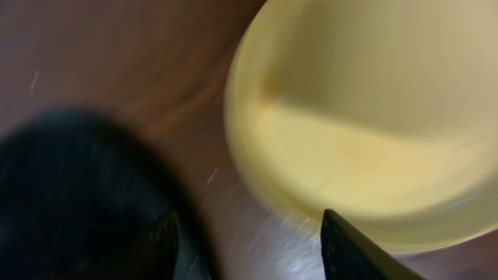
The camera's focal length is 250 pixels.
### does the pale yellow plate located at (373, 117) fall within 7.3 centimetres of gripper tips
no

